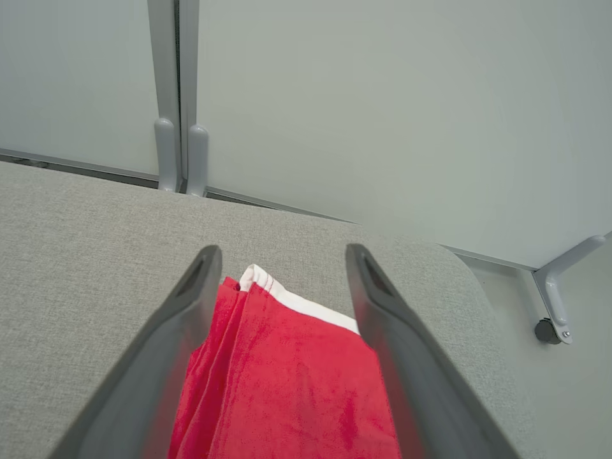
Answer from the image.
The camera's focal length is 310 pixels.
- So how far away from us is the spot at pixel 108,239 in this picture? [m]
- ~0.285 meters.
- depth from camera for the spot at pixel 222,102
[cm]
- ~57.2 centimeters.
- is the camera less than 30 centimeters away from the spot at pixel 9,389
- Yes.
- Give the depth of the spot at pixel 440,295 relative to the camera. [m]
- ~0.373 meters.
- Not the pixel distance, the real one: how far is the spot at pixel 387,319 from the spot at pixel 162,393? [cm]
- ~5.4 centimeters.
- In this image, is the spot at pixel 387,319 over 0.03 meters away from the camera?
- Yes.
